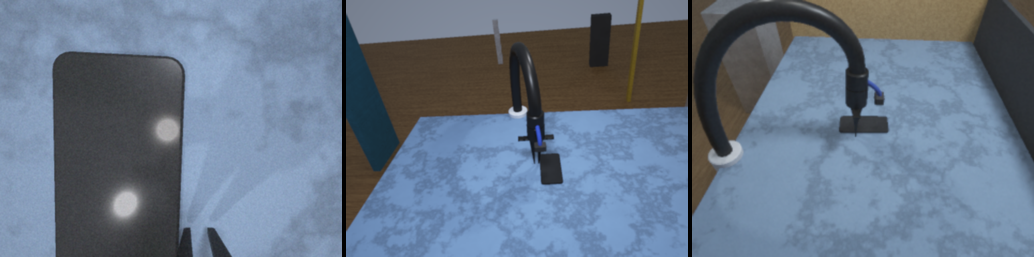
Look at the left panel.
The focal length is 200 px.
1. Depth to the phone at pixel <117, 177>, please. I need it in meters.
0.120m.
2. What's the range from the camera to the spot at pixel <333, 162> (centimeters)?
12.4cm.
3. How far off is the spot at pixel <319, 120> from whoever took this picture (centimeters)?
12.4cm.
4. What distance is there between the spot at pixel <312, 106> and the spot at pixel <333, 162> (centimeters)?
4.1cm.
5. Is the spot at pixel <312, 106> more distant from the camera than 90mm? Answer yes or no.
Yes.
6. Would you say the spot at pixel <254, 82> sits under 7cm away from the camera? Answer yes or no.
No.
